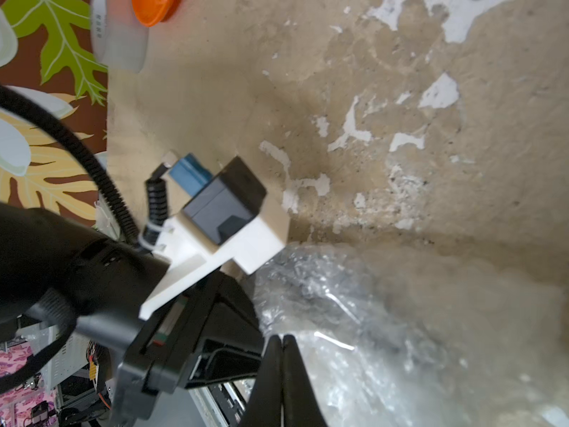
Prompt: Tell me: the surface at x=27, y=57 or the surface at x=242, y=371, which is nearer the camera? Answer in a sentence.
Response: That would be the surface at x=242, y=371.

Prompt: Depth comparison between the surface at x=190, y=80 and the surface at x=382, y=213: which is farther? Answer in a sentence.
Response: The surface at x=190, y=80 is deeper.

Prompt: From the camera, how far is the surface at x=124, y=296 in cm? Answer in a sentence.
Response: The depth is 14.1 cm.

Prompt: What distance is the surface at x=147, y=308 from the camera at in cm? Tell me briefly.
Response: Around 12.7 cm.

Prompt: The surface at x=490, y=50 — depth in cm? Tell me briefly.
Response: 10.0 cm or so.

